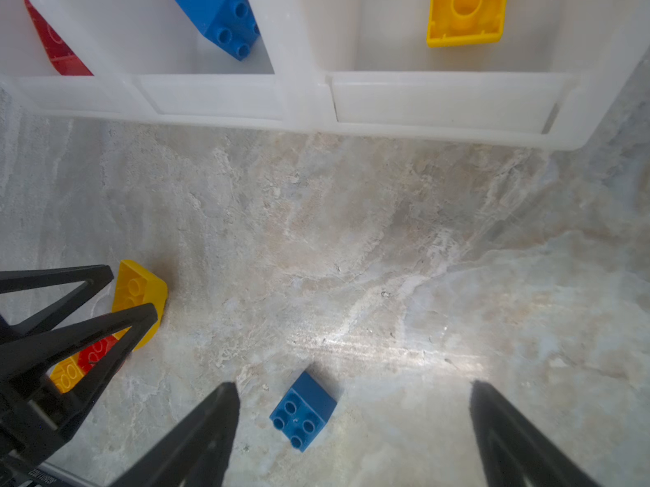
A lid slides in horizontally and hides the yellow lego at pixel <467, 17> only after hiding the blue lego at pixel <302, 412>. From which side of the image does it enter: left or right?
left
If the yellow lego at pixel <467, 17> were pushed directly toward the centre of the photo, which way would it move in the image, right or left?
left
With view-space z negative in front of the camera, would the blue lego at pixel <302, 412> or the yellow lego at pixel <467, 17> have a z of greater magnitude? Answer the blue lego at pixel <302, 412> or the yellow lego at pixel <467, 17>.
the blue lego
